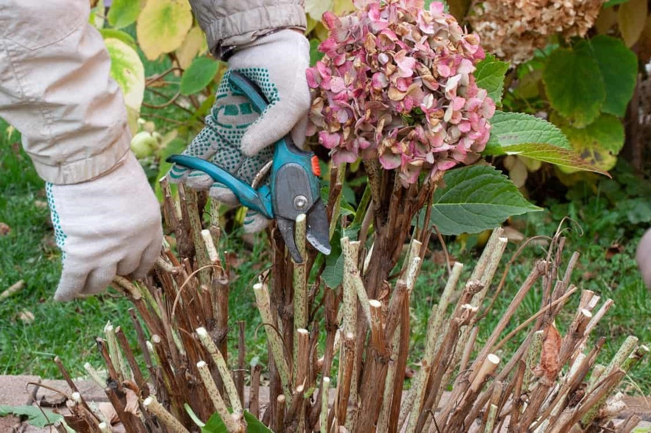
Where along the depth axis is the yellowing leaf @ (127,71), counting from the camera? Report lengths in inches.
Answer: Around 69.2 inches.
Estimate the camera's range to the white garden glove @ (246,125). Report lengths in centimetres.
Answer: Around 116.7 centimetres.
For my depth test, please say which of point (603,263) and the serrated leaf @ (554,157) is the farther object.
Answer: Point (603,263).
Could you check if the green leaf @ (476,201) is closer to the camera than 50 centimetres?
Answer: No.
